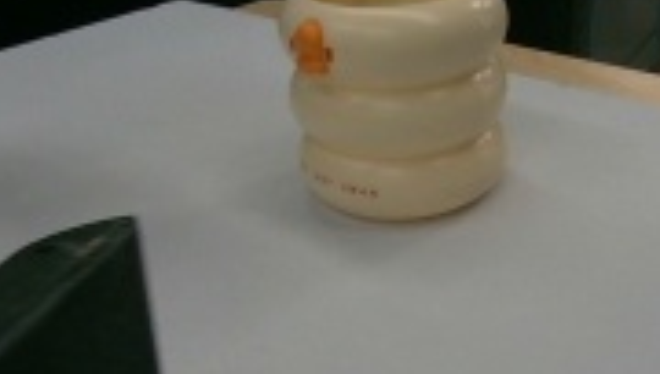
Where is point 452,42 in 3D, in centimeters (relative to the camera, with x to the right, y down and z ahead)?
(5.2, -6.0, 33.6)

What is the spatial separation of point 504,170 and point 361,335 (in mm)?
149

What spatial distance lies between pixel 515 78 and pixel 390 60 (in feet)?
0.705

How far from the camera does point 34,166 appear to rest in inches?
18.73

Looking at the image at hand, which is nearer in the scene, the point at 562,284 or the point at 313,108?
the point at 562,284

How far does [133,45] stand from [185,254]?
323 millimetres

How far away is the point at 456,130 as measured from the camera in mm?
355

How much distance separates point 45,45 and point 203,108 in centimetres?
20.6

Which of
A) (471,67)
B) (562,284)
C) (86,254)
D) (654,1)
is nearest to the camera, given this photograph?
(86,254)

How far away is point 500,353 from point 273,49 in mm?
387

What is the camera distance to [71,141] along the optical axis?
502 mm

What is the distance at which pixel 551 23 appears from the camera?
167.9 cm

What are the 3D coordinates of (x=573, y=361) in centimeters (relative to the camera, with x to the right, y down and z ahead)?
(8.8, 6.3, 27.5)

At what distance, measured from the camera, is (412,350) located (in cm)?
29.3

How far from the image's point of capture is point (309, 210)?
397mm

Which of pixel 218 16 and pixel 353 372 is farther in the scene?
pixel 218 16

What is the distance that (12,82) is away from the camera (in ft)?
1.979

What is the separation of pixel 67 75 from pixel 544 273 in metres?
0.409

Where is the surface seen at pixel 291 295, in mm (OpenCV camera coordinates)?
(-15, 45, 334)

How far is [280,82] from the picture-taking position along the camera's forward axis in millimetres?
558

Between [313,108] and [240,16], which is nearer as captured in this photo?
[313,108]

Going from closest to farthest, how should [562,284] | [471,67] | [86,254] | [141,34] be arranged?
[86,254]
[562,284]
[471,67]
[141,34]

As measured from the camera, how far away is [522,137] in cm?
44.6
